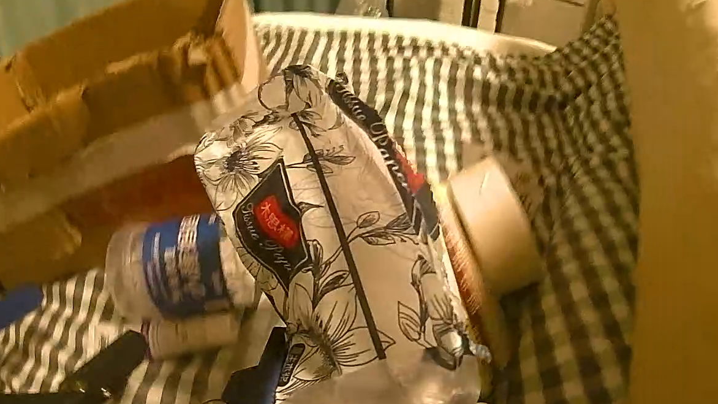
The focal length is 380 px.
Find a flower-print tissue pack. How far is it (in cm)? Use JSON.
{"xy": [323, 208], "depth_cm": 9.5}
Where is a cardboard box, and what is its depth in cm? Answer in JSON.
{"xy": [74, 141], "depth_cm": 16.2}
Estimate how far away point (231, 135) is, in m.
0.112
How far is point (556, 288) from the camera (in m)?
0.188
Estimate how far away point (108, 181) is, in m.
0.196
